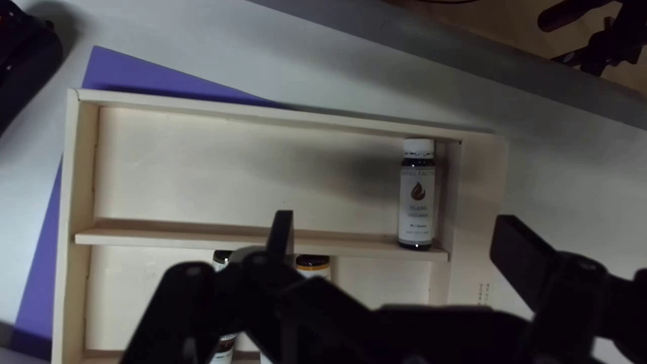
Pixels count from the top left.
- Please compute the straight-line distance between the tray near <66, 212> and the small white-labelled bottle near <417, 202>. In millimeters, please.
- 225 millimeters.
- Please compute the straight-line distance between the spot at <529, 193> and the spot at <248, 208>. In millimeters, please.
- 223 millimeters.
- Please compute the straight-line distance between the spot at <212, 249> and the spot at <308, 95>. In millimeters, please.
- 127 millimeters.
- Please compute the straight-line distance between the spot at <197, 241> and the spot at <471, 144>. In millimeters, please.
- 200 millimeters.
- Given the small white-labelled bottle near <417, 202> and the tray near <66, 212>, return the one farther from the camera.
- The small white-labelled bottle.
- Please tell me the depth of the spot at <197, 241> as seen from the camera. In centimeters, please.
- 24.3 centimeters.
